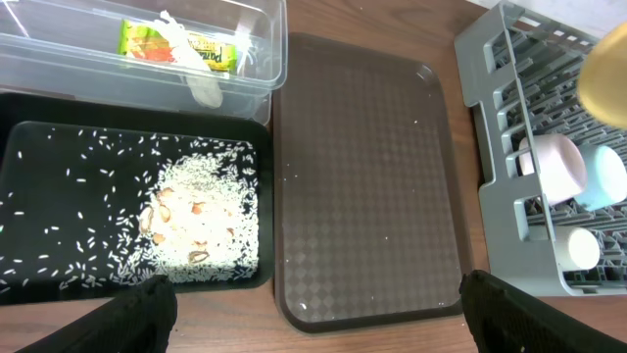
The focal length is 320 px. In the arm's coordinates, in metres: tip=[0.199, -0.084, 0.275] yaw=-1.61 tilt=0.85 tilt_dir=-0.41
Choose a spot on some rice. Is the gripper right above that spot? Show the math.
Rice: pixel (206, 226)
Going straight down, the gripper lands at: (213, 283)
Offset right in the image ≈ -0.013 m
Offset up in the image ≈ 0.061 m
Image right, in the arm's axes = (cos(yaw), sin(yaw)) = (cos(-1.61), sin(-1.61)) = (-0.039, -0.999)
Image up, in the arm's axes = (-sin(yaw), cos(yaw)) = (0.999, -0.039)
Move = offset right × image right + offset up × image up = -0.013 × (-0.039, -0.999) + 0.061 × (0.999, -0.039) = (0.061, 0.011) m
Target = tip + move = (0.199, -0.084) + (0.061, 0.011) = (0.260, -0.073) m
Distance to move = √(0.061² + 0.011²) = 0.062 m
Lined up (within 0.02 m)? 0.062 ≥ 0.02, so no
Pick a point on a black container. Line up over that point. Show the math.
Black container: pixel (21, 137)
Going straight down, the gripper lands at: (213, 283)
Offset right in the image ≈ -0.197 m
Offset up in the image ≈ 0.134 m
Image right, in the arm's axes = (cos(yaw), sin(yaw)) = (cos(-1.61), sin(-1.61)) = (-0.039, -0.999)
Image up, in the arm's axes = (-sin(yaw), cos(yaw)) = (0.999, -0.039)
Move = offset right × image right + offset up × image up = -0.197 × (-0.039, -0.999) + 0.134 × (0.999, -0.039) = (0.142, 0.192) m
Target = tip + move = (0.199, -0.084) + (0.142, 0.192) = (0.341, 0.108) m
Distance to move = √(0.142² + 0.192²) = 0.239 m
Lined up already (within 0.02 m)? 0.239 ≥ 0.02, so no
